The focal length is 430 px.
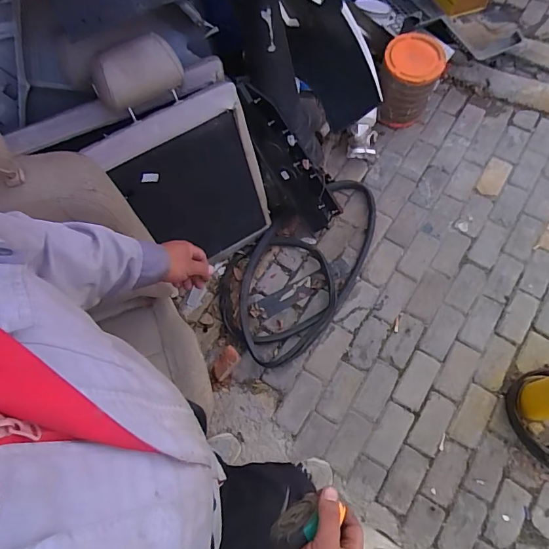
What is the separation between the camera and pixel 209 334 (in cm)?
154.8

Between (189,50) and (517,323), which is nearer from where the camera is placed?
(189,50)

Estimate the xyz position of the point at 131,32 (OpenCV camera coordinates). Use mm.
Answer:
(-376, -636, 1128)

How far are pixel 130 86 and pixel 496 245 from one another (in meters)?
1.397

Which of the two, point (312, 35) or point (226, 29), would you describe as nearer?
point (226, 29)

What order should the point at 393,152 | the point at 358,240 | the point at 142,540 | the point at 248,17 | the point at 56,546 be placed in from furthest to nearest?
the point at 393,152 > the point at 358,240 > the point at 248,17 > the point at 142,540 > the point at 56,546

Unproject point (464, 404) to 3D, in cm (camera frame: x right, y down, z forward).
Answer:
(63.3, 43.3, 142.7)

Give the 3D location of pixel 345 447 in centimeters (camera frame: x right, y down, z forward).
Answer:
(23.2, 56.4, 140.2)

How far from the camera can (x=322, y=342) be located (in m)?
1.519

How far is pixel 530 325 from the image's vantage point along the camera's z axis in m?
1.522

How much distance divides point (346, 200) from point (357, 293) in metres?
0.405

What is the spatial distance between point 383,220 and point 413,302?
366 millimetres

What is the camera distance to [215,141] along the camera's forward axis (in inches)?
50.78

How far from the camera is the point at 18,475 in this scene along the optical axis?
22.0 centimetres

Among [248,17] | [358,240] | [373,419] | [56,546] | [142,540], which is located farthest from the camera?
[358,240]

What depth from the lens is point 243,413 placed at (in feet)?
4.733

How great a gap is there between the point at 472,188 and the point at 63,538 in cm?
185.7

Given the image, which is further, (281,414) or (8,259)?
(281,414)

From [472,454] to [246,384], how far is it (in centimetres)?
76.8

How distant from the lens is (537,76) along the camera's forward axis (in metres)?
2.001

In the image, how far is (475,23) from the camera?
2.034 m

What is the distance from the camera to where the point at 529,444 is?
53.43 inches

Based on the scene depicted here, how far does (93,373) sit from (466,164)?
6.058 ft
